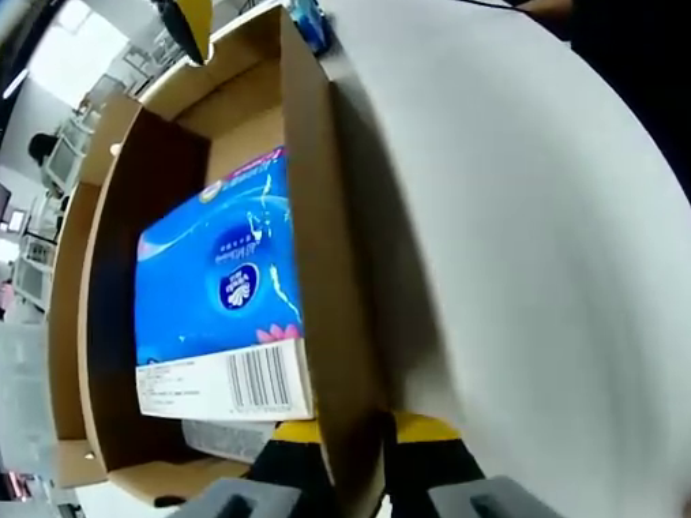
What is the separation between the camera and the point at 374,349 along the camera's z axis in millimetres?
137

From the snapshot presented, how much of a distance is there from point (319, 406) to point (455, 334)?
0.09 meters

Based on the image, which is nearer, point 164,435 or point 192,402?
point 192,402

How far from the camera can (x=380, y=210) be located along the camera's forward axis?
169 mm

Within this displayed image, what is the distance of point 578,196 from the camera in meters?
0.13

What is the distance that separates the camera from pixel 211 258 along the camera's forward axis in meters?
0.12

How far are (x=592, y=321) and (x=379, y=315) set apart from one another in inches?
4.75

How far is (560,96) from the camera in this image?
14.4 cm

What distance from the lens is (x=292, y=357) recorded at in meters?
0.09

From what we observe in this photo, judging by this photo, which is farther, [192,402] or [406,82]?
[406,82]

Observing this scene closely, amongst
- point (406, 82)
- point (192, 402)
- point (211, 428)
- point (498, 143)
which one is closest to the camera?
point (192, 402)

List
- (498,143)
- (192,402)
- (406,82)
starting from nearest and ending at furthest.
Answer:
(192,402) < (498,143) < (406,82)

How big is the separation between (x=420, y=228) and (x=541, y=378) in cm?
10.6

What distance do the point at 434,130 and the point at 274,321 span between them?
15.3 centimetres

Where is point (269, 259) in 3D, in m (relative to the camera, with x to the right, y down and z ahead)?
(-0.030, 0.000, 0.112)

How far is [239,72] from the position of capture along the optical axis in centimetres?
19.0

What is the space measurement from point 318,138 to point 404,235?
0.07m

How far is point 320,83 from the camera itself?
18.6 centimetres

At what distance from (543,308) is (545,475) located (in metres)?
0.10

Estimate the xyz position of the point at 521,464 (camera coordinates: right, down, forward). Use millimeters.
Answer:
(93, 106, 101)

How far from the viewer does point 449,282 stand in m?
0.14

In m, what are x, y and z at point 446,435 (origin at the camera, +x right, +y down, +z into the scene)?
(0.031, 0.055, 0.074)

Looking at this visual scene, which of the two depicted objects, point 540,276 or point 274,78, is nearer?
point 540,276
